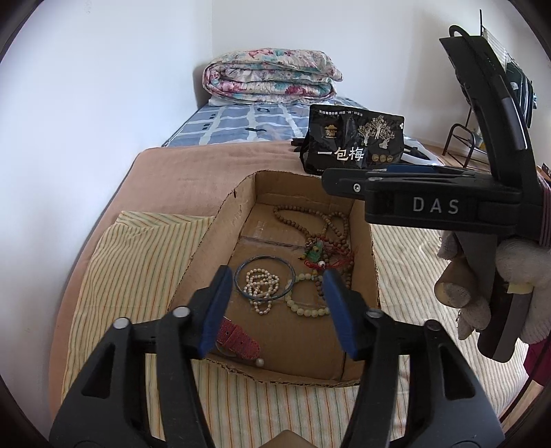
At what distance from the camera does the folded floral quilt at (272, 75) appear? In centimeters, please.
That's 92.7 centimeters.

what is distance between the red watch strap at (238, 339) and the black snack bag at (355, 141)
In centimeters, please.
About 41.7 centimeters, straight-line.

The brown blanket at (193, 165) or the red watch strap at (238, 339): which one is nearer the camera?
Pretty sure it's the red watch strap.

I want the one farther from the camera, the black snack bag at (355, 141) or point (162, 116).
point (162, 116)

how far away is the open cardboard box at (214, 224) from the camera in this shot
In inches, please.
9.0 inches.

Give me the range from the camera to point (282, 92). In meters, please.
Close to 0.985 meters.

